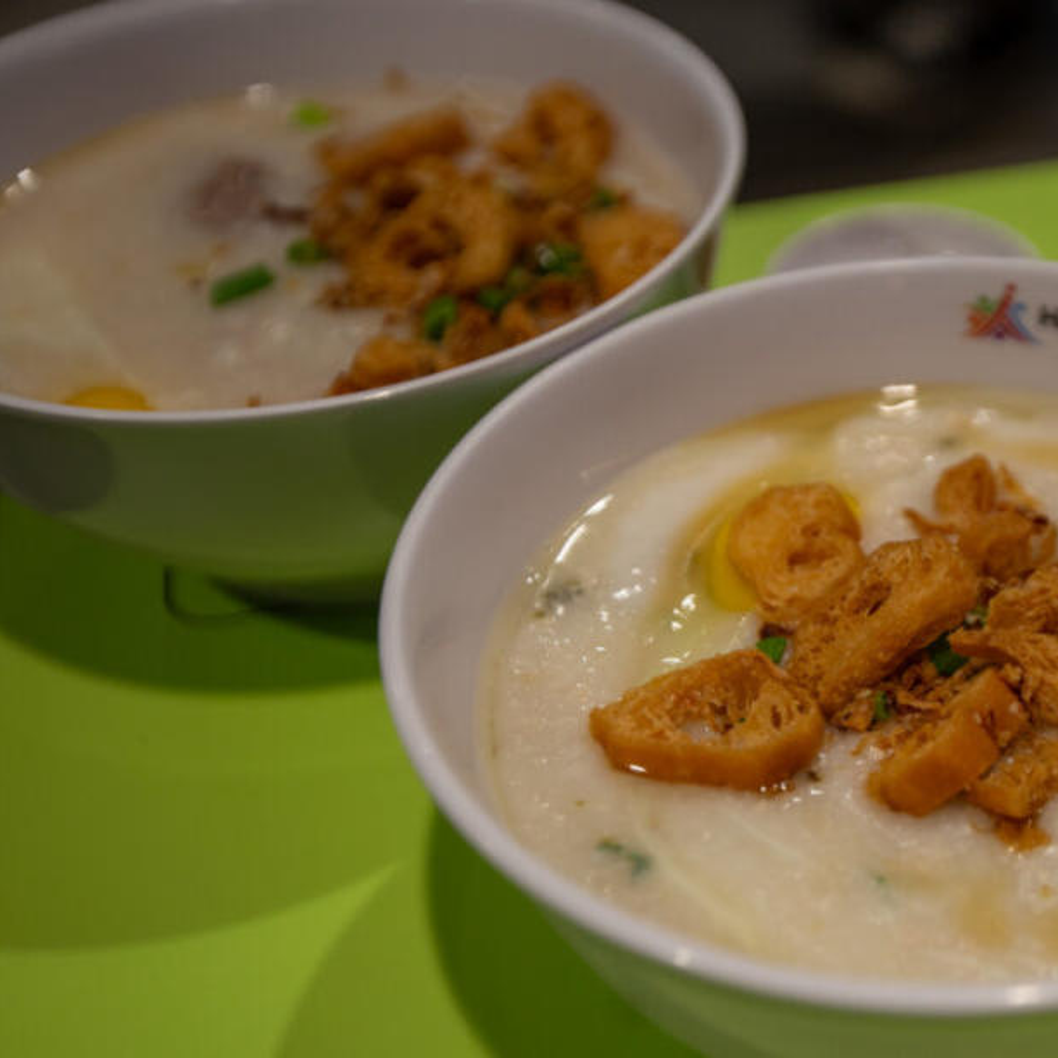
Prompt: Which is nearer to the camera, would you say: the fried dough fritter slice at <713, 724> or the point at <106, 705>? Tell me briefly.
Response: Should be the fried dough fritter slice at <713, 724>.

Prompt: Depth reading at the bowl rim at <957, 991>? Tell me briefly.
Response: Estimated at 12.1in.

Prompt: the depth at the point at <472, 651>? Tell me briefly.
Response: Close to 15.7in.

Prompt: Length of the straight line joining the point at <344, 722> and the fried dough fritter slice at <713, 724>? Answer in a sentence.
Response: It's about 4.3in.

Prompt: Based on this photo, what's the distance between the point at <31, 598> and the bowl rim at <957, 991>? Answer in a sentence.
Response: That's roughly 10.9in.

Prompt: what is distance of the point at <344, 722> to the camera
Tell me briefly.
Response: About 18.1in.

Prompt: Guess how far the point at <31, 598> is from the lens. Tell me briefly.
Response: 19.6in from the camera.

